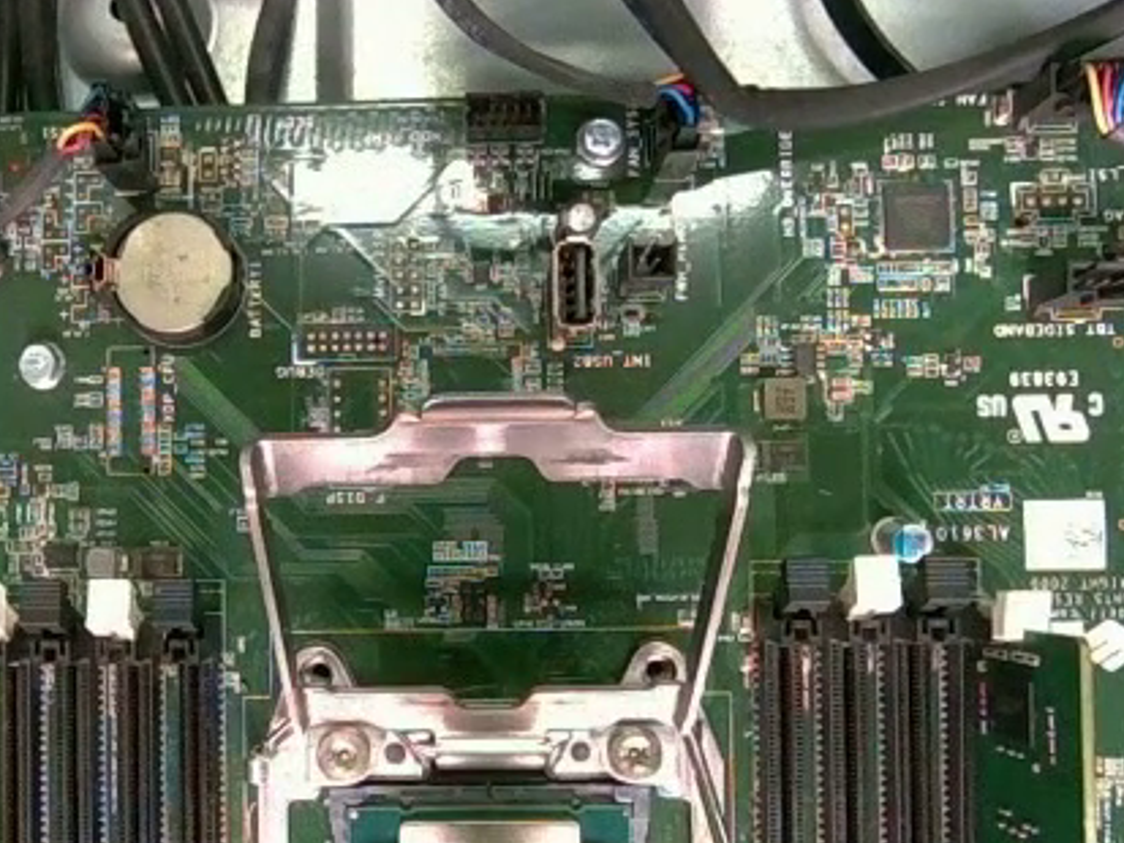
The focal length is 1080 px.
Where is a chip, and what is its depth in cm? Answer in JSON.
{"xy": [915, 205], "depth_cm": 17.6}
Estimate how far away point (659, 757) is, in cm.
17.0
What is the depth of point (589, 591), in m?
0.177
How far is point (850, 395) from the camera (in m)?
0.176
